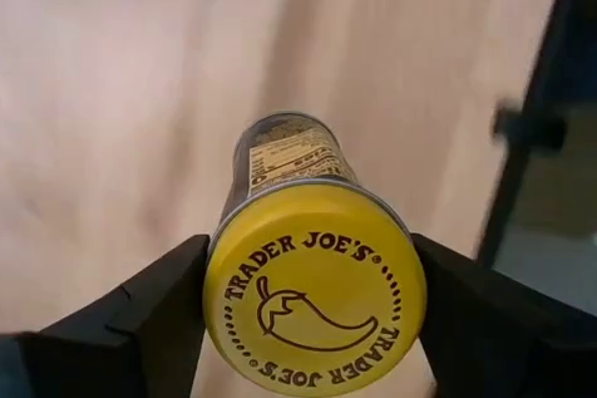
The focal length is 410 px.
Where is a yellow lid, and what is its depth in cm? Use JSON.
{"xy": [316, 285], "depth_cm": 8.3}
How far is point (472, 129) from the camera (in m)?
0.282
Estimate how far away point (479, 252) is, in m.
0.303
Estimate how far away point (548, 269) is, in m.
0.316
